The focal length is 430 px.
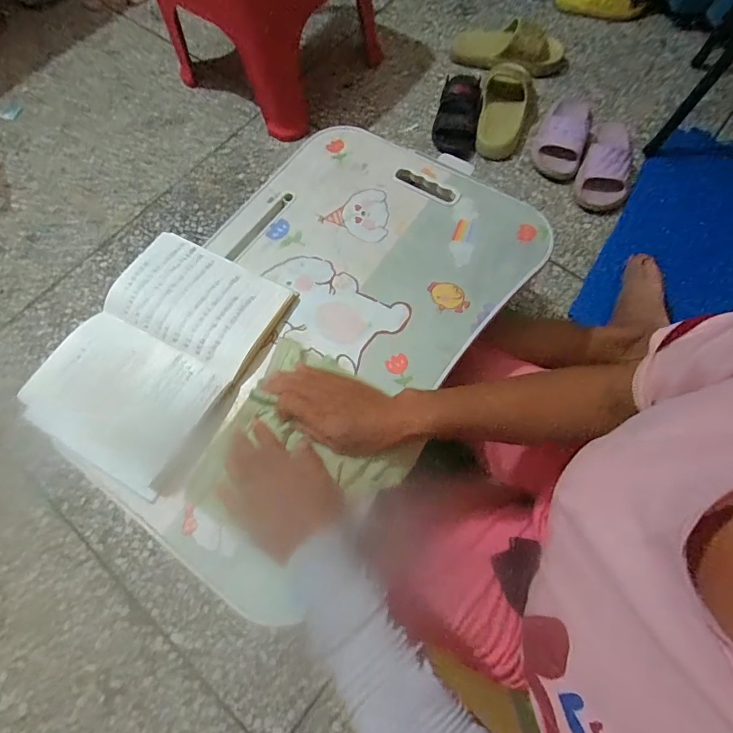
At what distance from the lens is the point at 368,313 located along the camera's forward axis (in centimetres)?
53.4

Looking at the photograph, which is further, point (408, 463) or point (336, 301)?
point (336, 301)

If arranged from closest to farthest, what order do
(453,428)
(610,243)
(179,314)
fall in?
(453,428), (179,314), (610,243)

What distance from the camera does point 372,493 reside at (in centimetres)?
43.4

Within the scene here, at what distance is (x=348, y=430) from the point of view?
453mm

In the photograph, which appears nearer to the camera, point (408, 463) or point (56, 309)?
point (408, 463)

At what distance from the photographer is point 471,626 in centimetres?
49.1

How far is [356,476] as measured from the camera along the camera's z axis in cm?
44.2

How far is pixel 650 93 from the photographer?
84.8cm

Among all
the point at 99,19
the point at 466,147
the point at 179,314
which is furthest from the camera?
the point at 99,19

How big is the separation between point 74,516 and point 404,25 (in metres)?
1.23

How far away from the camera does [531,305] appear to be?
2.482ft

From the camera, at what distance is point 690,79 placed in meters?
0.83

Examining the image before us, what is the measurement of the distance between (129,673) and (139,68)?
48.27 inches

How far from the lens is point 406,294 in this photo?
537 mm

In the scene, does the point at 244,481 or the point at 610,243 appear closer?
the point at 244,481

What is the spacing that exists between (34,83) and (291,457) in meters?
1.19

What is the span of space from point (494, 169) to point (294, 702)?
38.06 inches

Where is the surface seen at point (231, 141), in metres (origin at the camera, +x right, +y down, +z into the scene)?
(-0.300, -0.499, 0.953)

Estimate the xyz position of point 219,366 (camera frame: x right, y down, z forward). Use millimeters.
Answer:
(-169, 0, 495)

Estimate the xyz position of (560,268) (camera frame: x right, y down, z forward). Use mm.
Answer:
(351, -177, 777)

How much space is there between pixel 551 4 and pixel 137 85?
0.96m

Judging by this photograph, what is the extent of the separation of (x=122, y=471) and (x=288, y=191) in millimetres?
417
